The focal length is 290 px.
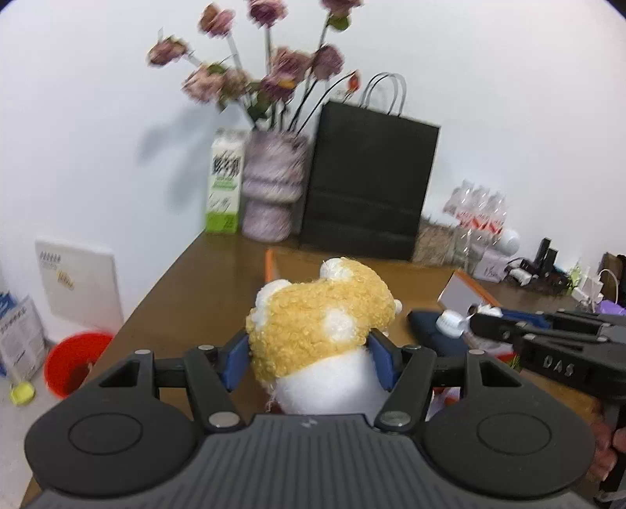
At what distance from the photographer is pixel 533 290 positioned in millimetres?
654

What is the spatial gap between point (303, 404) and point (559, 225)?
3.578 feet

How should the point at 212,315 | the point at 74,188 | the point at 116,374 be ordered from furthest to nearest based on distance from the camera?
the point at 74,188 → the point at 212,315 → the point at 116,374

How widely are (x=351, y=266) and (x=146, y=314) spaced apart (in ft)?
0.990

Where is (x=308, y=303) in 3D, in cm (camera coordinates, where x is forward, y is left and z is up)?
(13.8, 0.1, -2.0)

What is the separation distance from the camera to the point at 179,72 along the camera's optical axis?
1.879ft

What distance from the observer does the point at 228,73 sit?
19.52 inches

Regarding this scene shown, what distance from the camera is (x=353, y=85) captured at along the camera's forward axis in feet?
1.400

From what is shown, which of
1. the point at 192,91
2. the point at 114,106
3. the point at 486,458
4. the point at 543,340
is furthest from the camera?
the point at 114,106

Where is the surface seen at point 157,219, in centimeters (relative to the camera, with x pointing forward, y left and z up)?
(72.9, 42.8, 11.7)

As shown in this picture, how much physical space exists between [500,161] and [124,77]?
107.6 centimetres

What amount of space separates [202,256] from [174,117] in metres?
0.399

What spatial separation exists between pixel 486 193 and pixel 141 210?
38.00 inches

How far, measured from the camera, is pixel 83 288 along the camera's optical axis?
802 millimetres

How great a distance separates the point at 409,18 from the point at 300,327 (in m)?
0.796

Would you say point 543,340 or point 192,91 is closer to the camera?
point 543,340

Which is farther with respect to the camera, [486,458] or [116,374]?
[116,374]

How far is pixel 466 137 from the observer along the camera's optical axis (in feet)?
2.123

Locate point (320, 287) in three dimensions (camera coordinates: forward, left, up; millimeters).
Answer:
(151, -5, -13)

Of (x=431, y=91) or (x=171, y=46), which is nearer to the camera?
(x=171, y=46)

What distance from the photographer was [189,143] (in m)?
0.652

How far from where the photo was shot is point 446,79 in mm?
586

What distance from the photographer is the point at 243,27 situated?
53.2 centimetres
